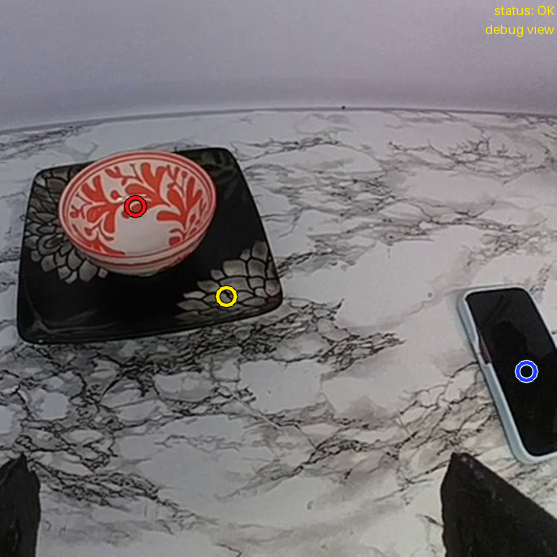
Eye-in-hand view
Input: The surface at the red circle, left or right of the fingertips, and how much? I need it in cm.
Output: left: 8.3
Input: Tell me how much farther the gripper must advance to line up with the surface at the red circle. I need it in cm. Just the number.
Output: 30.1
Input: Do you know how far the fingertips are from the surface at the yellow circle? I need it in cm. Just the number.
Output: 25.9
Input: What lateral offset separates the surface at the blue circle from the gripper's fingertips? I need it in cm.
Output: right: 21.9
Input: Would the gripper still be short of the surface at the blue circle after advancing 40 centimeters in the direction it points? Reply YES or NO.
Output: NO
